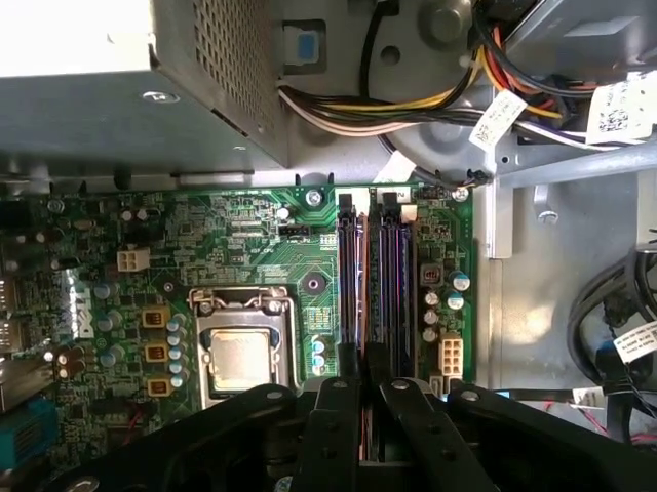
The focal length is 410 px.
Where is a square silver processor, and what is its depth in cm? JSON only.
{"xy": [240, 366], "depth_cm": 20.7}
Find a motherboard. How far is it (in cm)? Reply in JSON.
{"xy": [151, 306], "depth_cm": 20.7}
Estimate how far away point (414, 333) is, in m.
0.196
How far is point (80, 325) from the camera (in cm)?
21.3
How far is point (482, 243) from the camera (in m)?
0.211
